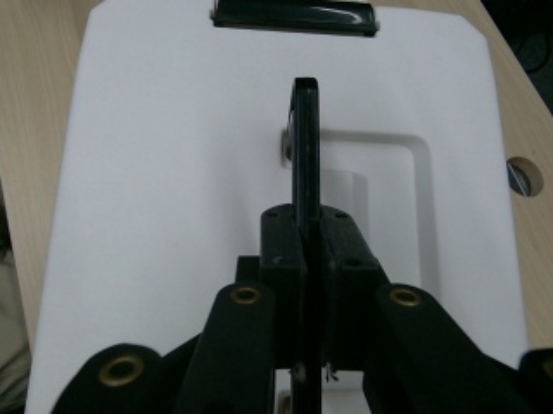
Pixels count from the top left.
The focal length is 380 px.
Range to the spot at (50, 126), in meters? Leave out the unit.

0.36

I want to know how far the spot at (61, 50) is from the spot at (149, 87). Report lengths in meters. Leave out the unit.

0.33

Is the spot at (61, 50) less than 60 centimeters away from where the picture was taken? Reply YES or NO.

YES

